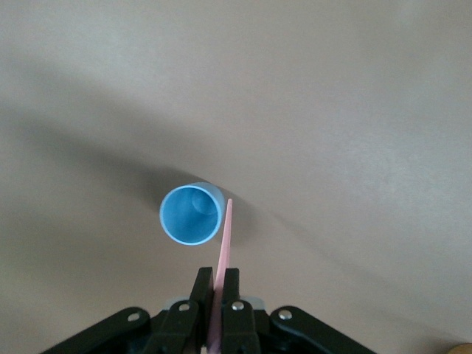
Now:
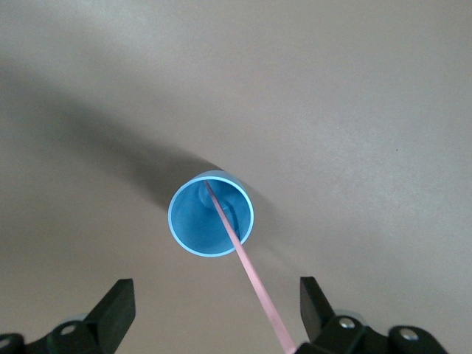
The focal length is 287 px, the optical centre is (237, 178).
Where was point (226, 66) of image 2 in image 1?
[200, 101]
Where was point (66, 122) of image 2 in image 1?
[91, 158]
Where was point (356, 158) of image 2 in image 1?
[312, 160]
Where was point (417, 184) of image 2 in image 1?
[369, 175]
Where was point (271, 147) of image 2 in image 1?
[242, 159]
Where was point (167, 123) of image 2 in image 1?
[161, 150]
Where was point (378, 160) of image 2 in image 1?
[331, 159]
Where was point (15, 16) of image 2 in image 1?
[54, 90]
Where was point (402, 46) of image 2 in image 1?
[334, 66]
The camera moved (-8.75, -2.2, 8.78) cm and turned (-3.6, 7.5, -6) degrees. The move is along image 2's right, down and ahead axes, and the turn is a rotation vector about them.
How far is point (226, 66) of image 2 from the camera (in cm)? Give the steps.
Match in image 1: (200, 101)
Lens distortion: small
Corrected for the turn = (200, 101) rotated by (3.6, -7.5, 6) degrees = (170, 74)
Parallax in x = 170 − 226 = -56 px
Pixels from centre = 170 − 237 = -67 px
Depth = (focal length × move right − pixels from centre × move ahead) ÷ parallax = (287 × (-8.75) − (-67) × 8.78) ÷ (-56) = (-2511.25 − (-588.26)) ÷ (-56) = -1922.99 ÷ (-56) = 34.3 cm
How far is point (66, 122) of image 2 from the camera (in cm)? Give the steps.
Match in image 1: (91, 158)
Lens distortion: small
Corrected for the turn = (91, 158) rotated by (3.6, -7.5, 6) degrees = (43, 119)
Parallax in x = 43 − 66 = -23 px
Pixels from centre = 43 − 237 = -194 px
Depth = (focal length × move right − pixels from centre × move ahead) ÷ parallax = (287 × (-8.75) − (-194) × 8.78) ÷ (-23) = (-2511.25 − (-1703.32)) ÷ (-23) = -807.93 ÷ (-23) = 35.1 cm
